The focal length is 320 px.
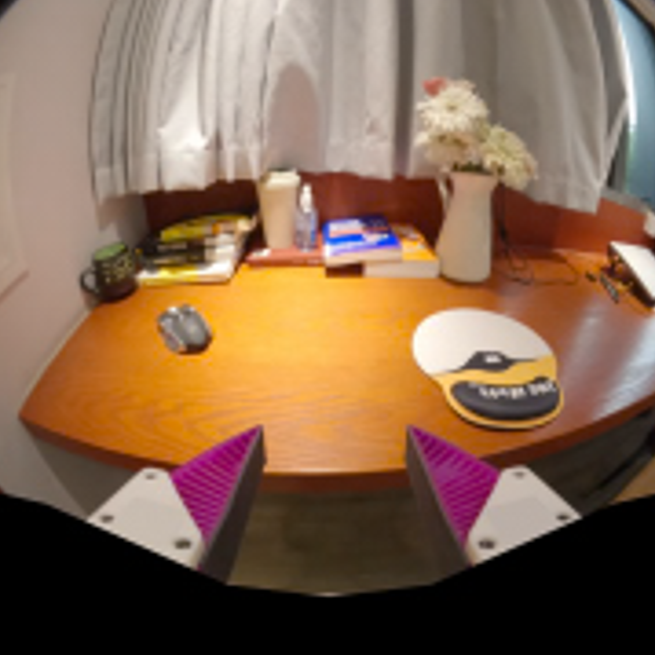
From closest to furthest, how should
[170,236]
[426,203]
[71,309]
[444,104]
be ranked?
[444,104], [71,309], [170,236], [426,203]

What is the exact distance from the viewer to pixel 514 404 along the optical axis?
1.036 ft

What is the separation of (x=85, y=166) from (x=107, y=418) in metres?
0.50

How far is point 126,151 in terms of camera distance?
1.583 feet

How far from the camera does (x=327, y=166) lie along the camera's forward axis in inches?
25.68

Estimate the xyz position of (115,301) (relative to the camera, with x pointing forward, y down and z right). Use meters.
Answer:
(0.548, -0.045, -0.434)

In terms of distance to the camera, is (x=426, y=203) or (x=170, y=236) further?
(x=426, y=203)

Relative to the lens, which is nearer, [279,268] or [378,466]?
[378,466]

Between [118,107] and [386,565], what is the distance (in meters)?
1.40

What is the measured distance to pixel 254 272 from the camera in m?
0.63

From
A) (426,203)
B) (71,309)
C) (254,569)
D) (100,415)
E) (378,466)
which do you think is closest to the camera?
(378,466)

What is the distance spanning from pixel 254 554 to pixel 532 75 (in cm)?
154.0

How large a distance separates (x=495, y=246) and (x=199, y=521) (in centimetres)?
88.4

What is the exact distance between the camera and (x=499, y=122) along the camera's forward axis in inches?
22.59

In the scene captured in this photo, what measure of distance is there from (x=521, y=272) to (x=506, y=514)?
708mm

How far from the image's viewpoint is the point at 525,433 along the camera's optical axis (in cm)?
30.0

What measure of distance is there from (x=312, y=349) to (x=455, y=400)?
0.657 ft

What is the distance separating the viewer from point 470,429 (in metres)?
0.32

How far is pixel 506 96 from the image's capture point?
1.686 feet

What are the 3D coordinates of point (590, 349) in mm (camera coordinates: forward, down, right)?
(405, 47, 450)

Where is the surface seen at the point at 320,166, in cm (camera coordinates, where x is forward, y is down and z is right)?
(63.3, -34.8, -1.6)

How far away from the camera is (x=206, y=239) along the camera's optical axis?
0.60 m
